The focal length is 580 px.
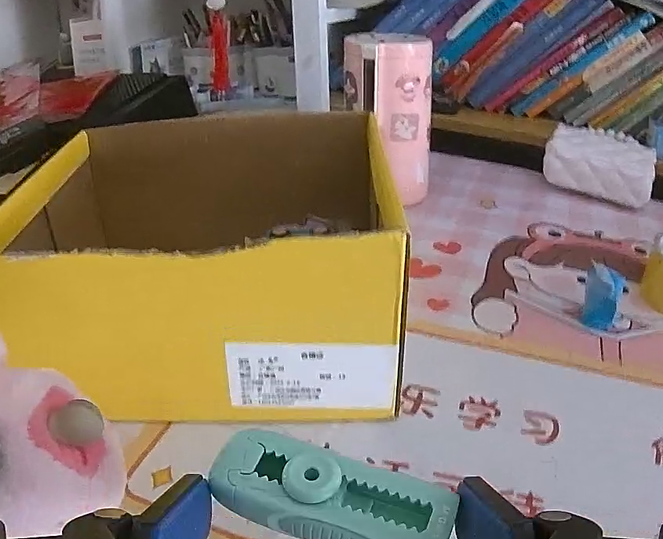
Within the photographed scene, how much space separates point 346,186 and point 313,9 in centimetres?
34.8

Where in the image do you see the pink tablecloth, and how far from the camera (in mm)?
[626,424], 311 mm

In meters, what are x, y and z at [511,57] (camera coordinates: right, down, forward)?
(0.231, -0.281, 0.704)

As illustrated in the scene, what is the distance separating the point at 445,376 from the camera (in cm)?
35.5

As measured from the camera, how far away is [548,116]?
29.10 inches

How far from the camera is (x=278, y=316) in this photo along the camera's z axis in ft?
0.929

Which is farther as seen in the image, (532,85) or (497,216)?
(532,85)

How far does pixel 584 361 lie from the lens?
36.4cm

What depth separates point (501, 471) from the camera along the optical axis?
0.286 meters

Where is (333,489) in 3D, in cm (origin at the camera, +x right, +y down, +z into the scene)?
(0.0, 4.9, 12.6)

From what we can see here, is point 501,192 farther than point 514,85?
No

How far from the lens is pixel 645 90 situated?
64.0 cm

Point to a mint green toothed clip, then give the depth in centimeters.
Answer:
[336, 503], 12.7 centimeters

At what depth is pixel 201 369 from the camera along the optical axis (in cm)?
30.0

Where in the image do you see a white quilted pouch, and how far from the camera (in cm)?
[599, 173], 57.4 cm

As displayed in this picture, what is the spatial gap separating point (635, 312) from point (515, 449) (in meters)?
0.192

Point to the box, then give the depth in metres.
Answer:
(187, 330), 0.287 metres

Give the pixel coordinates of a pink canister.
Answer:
(391, 118)

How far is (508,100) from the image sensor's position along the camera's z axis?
2.406 ft

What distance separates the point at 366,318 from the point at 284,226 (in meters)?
0.171

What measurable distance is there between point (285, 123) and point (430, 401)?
23.9 centimetres

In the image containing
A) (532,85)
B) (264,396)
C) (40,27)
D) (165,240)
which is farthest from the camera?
(40,27)
